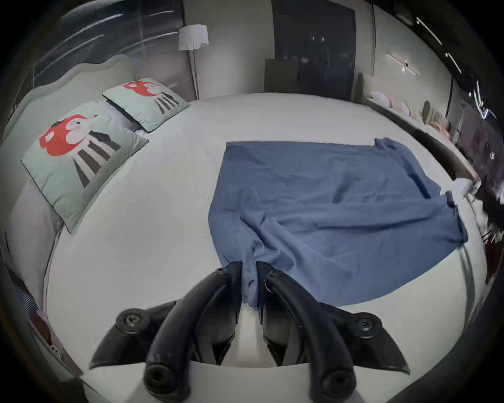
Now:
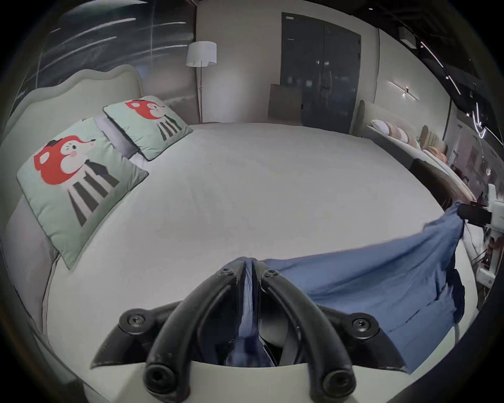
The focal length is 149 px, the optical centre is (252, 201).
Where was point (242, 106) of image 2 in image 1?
[239, 83]
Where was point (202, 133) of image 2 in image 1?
[199, 105]
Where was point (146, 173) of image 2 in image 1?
[147, 140]
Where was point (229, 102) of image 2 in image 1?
[224, 81]
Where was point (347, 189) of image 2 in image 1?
[342, 137]
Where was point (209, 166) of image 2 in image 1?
[206, 126]
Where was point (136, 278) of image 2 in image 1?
[132, 219]
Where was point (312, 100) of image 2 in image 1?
[309, 74]
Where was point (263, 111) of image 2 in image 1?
[259, 86]
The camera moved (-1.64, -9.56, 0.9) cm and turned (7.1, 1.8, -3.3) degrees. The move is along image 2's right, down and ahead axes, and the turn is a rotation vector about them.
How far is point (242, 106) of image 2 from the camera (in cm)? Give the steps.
In image 1: (239, 83)
Lens distortion: too large to triangulate
Depth ≈ 211.5 cm
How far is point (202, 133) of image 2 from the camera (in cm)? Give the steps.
In image 1: (199, 105)
Lens distortion: too large to triangulate
Depth ≈ 79.9 cm
